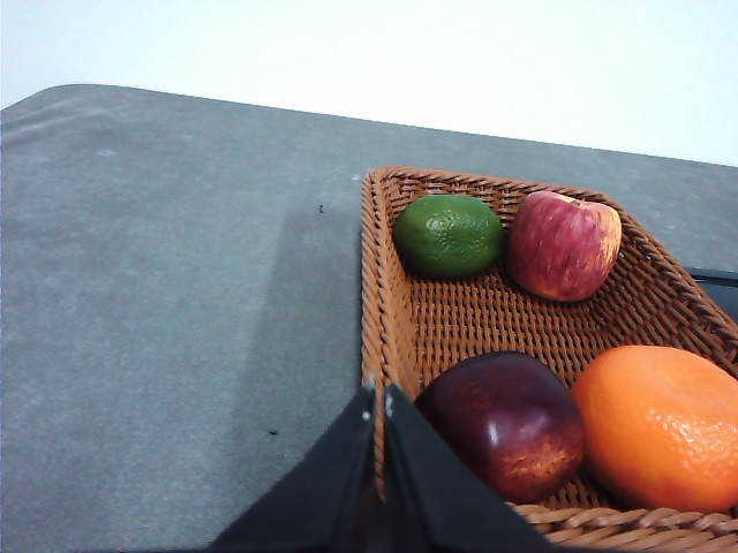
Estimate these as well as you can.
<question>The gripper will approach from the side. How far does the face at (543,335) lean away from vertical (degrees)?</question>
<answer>89 degrees</answer>
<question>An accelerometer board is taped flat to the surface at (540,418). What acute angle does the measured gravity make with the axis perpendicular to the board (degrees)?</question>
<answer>28 degrees</answer>
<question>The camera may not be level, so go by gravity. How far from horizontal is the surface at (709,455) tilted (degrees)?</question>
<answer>44 degrees</answer>
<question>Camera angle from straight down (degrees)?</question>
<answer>57 degrees</answer>
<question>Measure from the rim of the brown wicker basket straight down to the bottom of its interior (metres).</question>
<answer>0.055 metres</answer>
